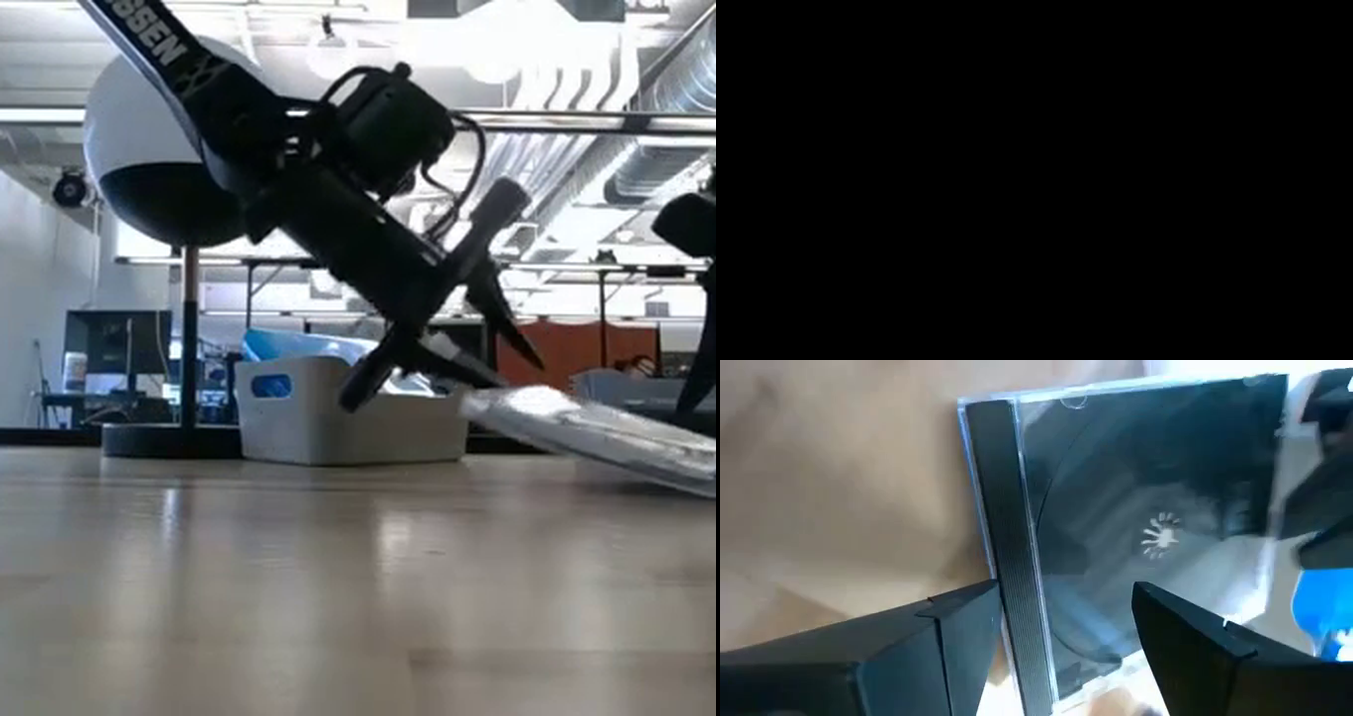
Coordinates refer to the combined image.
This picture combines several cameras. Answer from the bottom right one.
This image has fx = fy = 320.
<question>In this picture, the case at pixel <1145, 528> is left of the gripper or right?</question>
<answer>right</answer>
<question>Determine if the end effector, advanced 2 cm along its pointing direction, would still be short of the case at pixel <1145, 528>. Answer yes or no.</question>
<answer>Yes.</answer>
